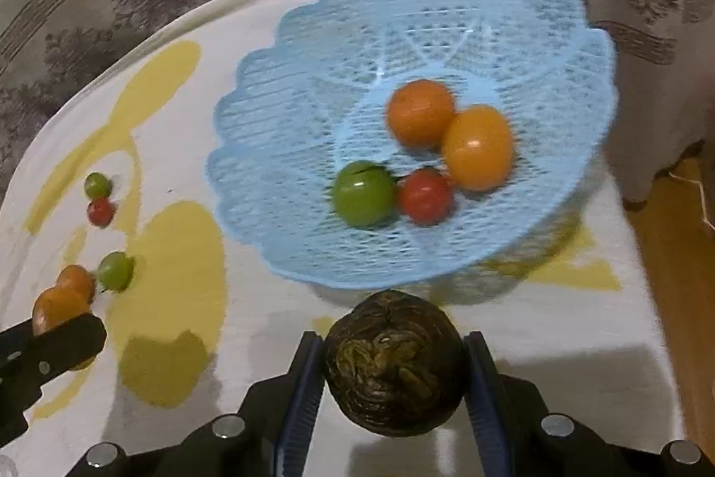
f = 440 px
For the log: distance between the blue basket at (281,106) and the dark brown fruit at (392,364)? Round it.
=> 21 centimeters.
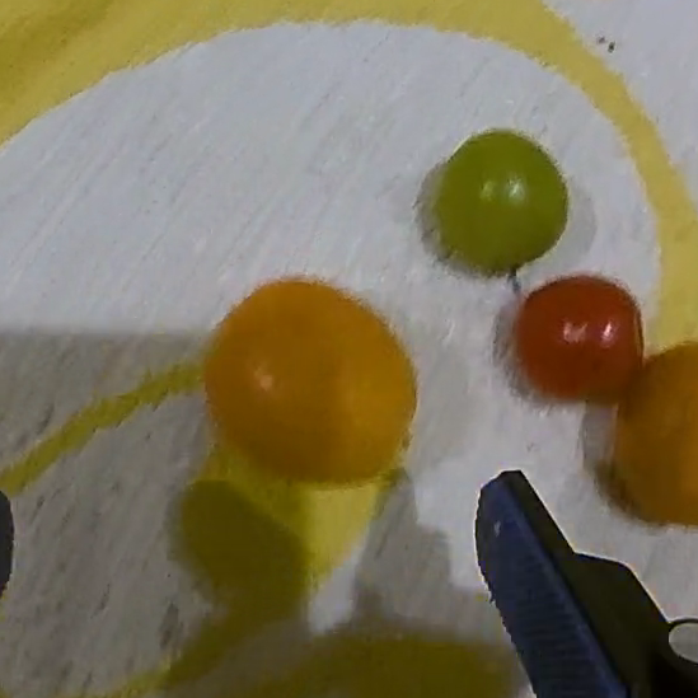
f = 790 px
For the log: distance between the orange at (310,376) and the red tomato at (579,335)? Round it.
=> 6 centimeters.
